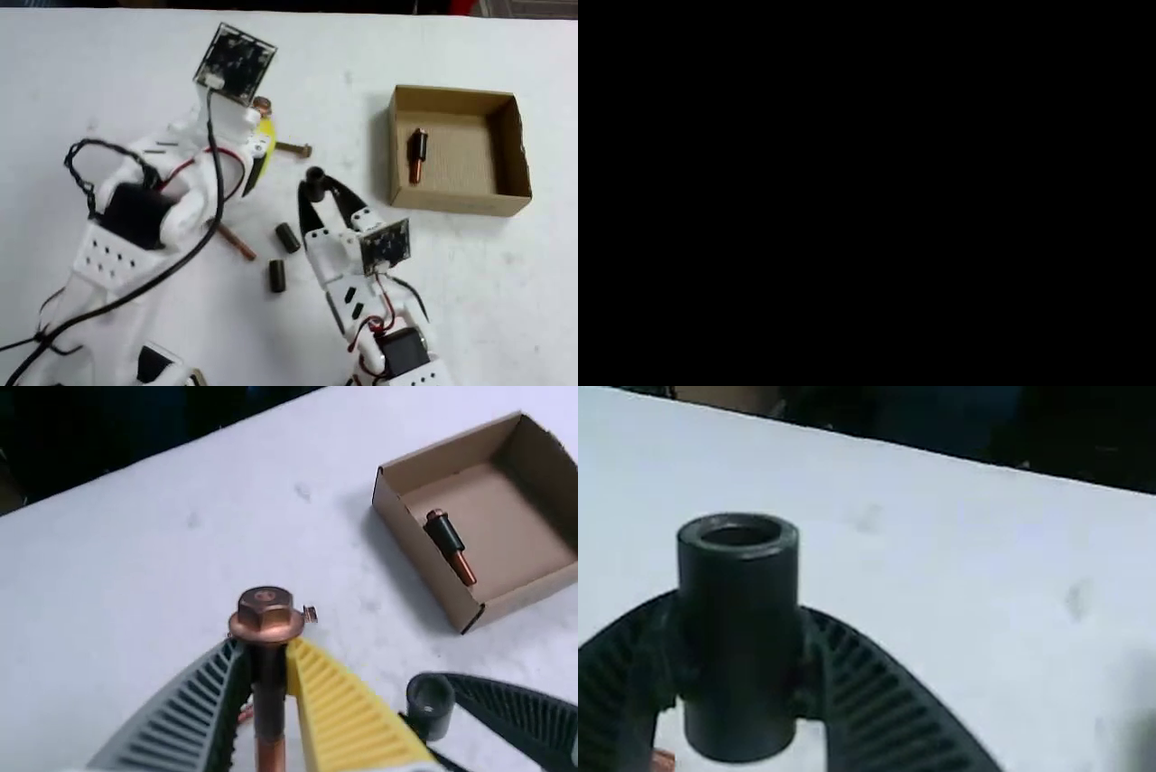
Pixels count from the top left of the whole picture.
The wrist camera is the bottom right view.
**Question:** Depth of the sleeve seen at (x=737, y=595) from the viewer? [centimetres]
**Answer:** Estimated at 11.6 cm.

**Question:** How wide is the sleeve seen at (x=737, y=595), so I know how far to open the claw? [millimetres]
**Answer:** I'd put it at 20 mm.

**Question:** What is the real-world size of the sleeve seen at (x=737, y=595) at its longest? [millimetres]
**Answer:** around 42 mm

